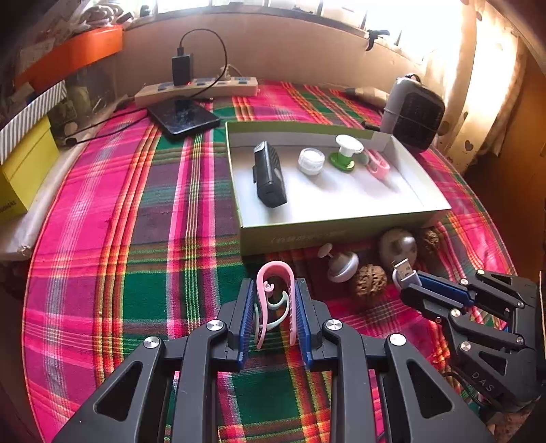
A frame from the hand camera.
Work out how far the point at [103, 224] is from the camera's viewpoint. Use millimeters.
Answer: ~152mm
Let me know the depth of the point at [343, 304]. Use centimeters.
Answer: ~14.3cm
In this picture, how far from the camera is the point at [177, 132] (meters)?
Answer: ~0.231m
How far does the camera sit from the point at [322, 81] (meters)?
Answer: ~0.483m
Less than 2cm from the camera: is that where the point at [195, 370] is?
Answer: no
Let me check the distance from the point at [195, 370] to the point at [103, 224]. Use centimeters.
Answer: ~17.6cm
